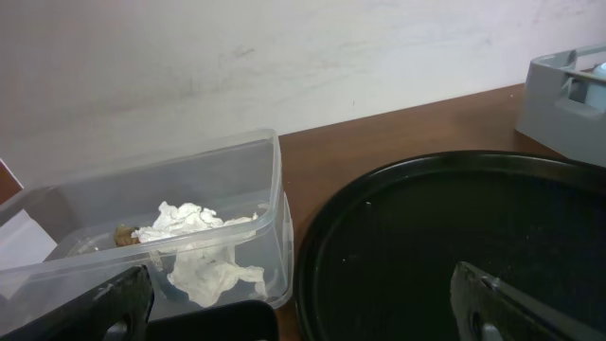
Input: After going 2.5 inches forward, am I still short of the tissue at (x=204, y=248)? Answer yes or no.
Output: yes
Input: Sideways move to line up with the tissue at (x=204, y=248), please.
Output: 3.1 inches to the left.
